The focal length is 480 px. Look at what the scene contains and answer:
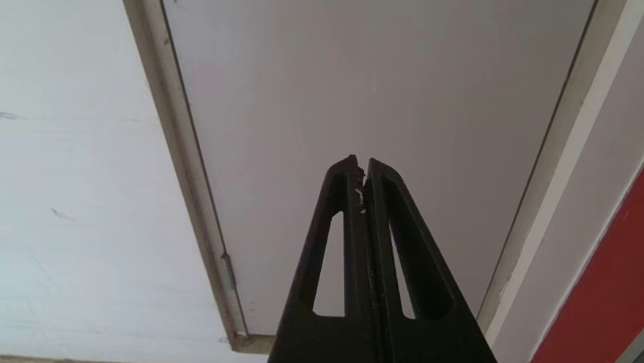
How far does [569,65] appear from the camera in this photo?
1.919 feet

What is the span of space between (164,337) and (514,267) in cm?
75.2

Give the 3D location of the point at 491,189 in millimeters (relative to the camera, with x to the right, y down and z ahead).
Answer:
(260, 12, 729)

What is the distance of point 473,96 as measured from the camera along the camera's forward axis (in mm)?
620

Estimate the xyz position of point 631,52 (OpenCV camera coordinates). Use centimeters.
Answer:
(34.5, -14.4, 53.2)

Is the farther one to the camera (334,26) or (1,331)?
(1,331)

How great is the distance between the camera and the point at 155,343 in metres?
1.07

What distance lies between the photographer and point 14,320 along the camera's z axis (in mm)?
1054

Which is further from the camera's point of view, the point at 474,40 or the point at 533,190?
the point at 533,190

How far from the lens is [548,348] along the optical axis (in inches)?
35.28

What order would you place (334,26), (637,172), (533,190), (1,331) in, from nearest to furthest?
(334,26) < (637,172) < (533,190) < (1,331)

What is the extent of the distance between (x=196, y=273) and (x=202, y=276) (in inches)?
0.45

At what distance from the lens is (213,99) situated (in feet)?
2.13

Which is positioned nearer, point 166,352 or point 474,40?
point 474,40

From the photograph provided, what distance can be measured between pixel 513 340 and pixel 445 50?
0.65 m

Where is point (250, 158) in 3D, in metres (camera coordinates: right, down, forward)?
(-0.106, -0.036, 0.716)

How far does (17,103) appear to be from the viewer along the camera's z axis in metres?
0.64

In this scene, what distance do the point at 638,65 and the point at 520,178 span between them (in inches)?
8.63

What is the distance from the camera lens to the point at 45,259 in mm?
882

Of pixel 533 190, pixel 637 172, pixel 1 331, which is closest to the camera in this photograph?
pixel 637 172

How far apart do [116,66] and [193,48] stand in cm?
9.5

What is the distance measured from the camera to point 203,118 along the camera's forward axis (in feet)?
2.21

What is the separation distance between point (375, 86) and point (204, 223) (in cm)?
39.2
